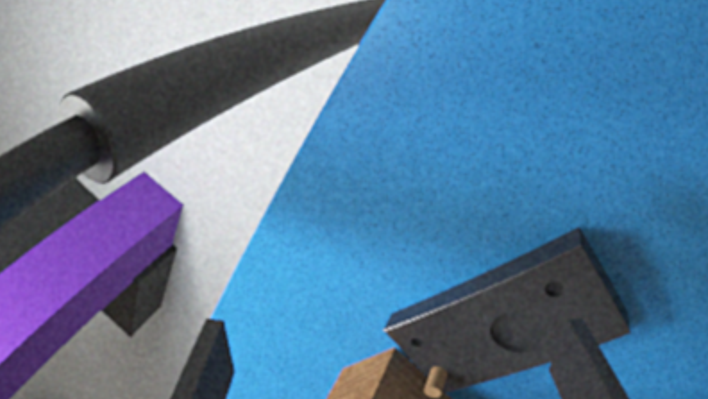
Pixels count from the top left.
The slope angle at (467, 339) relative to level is 0 degrees.
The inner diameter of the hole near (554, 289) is 0.5 inches.
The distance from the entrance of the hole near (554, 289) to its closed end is 0.2 inches.
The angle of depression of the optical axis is 52 degrees.
